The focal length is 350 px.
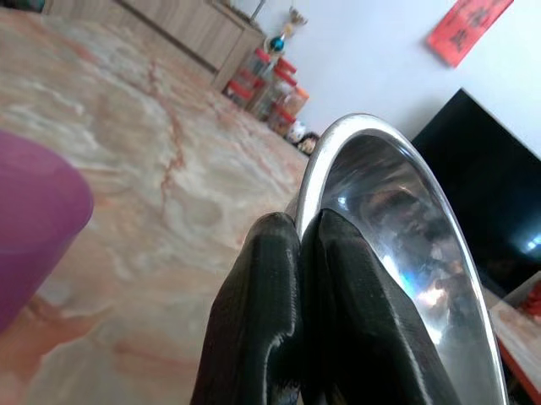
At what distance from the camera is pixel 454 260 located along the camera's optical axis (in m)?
0.197

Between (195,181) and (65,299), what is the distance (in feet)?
0.766

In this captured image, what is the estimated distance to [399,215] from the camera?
18.9cm

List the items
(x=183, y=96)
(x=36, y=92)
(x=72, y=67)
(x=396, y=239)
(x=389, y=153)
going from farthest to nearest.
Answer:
1. (x=183, y=96)
2. (x=72, y=67)
3. (x=36, y=92)
4. (x=396, y=239)
5. (x=389, y=153)

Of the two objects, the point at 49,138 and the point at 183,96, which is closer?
the point at 49,138

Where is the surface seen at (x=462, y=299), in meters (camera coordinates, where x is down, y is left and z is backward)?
(0.054, -0.106, -0.194)

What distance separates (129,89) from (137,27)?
722 millimetres

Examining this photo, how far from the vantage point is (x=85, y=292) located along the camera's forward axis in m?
0.215

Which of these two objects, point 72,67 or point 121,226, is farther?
point 72,67

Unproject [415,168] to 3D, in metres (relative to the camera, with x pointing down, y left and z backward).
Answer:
(-0.018, -0.071, -0.174)

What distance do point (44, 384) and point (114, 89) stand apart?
1.374ft

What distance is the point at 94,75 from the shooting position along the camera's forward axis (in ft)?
1.560

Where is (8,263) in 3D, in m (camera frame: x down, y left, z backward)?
(0.022, 0.096, -0.124)

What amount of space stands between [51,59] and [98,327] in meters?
0.388

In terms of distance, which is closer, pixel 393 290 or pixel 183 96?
pixel 393 290

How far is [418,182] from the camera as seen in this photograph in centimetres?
18.2

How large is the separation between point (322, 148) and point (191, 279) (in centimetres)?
21.1

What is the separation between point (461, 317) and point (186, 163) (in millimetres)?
351

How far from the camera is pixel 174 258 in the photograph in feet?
0.953

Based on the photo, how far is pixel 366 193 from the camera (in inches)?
6.83

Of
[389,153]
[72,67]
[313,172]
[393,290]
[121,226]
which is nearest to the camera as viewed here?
[393,290]

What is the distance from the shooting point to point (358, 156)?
0.152 metres

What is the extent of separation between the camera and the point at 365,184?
0.556 feet
